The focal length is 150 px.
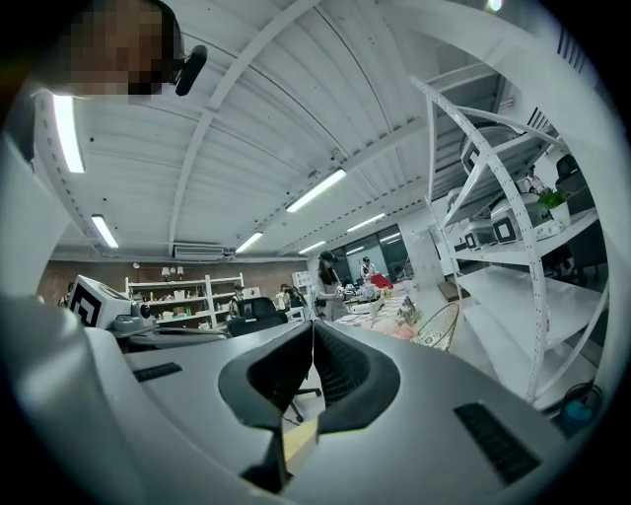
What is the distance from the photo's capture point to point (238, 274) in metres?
4.469

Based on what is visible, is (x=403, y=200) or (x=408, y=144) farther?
(x=403, y=200)

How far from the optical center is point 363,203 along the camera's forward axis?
384.1cm

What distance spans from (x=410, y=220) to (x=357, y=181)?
278.5 cm

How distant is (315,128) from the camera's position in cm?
156.4

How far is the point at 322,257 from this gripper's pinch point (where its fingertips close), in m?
1.726

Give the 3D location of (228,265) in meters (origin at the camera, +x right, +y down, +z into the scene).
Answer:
(-2.810, 0.551, 4.359)

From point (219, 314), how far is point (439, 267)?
650.7 centimetres

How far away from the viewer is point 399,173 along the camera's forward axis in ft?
9.203

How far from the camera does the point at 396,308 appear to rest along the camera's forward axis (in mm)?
1220

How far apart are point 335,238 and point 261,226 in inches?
95.46

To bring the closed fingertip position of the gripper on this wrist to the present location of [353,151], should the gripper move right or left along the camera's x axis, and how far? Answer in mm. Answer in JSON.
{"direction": "right", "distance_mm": 594}

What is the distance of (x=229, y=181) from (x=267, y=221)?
1.468 metres

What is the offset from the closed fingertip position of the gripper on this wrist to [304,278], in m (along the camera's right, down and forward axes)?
(-0.369, 0.907, 4.585)

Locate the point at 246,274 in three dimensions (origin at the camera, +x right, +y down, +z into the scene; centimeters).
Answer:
(-230.1, 87.0, 467.3)

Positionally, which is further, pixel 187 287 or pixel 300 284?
pixel 300 284

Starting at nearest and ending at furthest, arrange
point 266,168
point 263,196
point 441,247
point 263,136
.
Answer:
point 263,136, point 266,168, point 263,196, point 441,247

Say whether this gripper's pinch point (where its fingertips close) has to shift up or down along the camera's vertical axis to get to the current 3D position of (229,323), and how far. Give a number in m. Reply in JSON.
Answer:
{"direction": "down", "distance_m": 0.560}

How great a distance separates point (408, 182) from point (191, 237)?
5.616 metres

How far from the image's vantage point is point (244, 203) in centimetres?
260.2

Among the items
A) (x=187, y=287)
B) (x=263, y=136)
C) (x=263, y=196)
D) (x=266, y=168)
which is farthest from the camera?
(x=187, y=287)

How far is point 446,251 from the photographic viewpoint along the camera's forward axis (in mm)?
3680

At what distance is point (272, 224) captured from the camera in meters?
3.333

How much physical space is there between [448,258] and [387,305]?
12.912 feet

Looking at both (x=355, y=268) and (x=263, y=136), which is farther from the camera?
(x=355, y=268)

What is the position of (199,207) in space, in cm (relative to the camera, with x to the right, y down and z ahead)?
(-213.3, -75.4, 227.7)

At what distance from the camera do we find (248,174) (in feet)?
6.521
